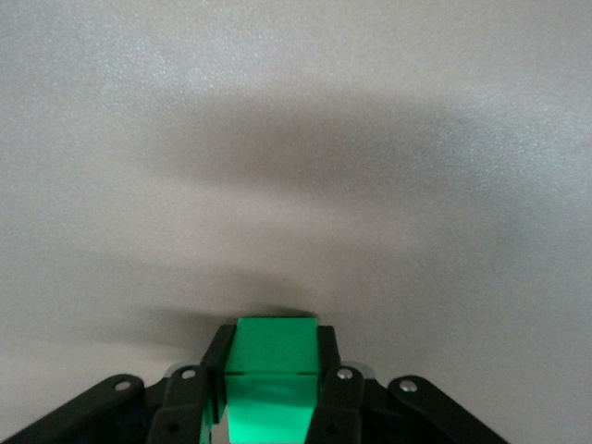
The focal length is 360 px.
- Of the spot at pixel (456, 416) and the cube at (275, 345), which lies nearer to the camera?
- The spot at pixel (456, 416)
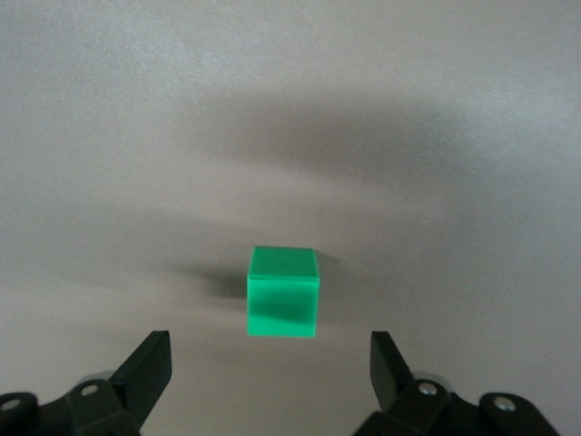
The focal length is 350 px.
- Of the green cube at (283, 291) and the spot at pixel (176, 367), which lies nearer to the camera?
- The green cube at (283, 291)
